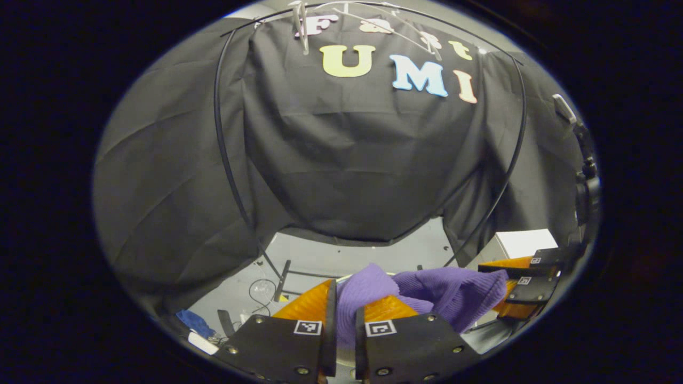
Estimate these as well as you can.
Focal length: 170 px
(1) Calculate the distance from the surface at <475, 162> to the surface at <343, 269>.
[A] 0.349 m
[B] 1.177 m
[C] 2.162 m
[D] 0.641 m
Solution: B
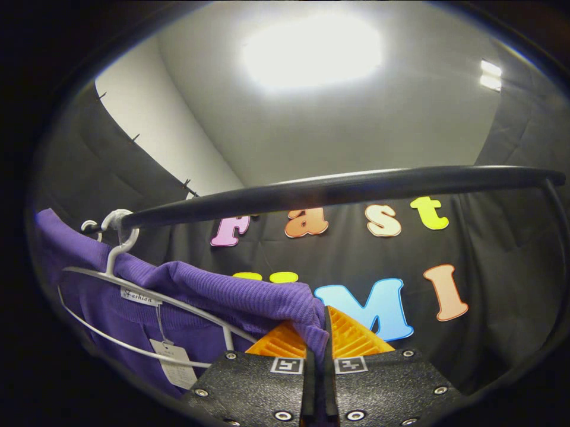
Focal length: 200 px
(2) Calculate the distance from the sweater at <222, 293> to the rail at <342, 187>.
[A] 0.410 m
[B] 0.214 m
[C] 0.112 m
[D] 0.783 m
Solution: C
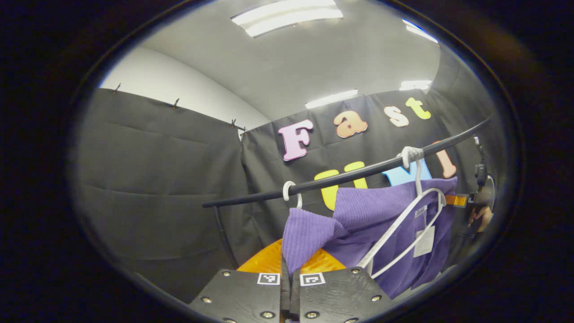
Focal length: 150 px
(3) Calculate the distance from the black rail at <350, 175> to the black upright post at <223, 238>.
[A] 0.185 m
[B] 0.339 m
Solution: B
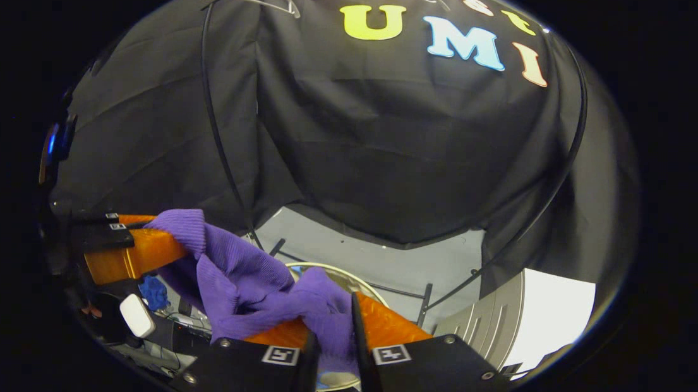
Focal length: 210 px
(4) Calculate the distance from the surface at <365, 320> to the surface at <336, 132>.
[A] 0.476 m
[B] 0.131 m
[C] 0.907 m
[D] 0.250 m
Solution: C
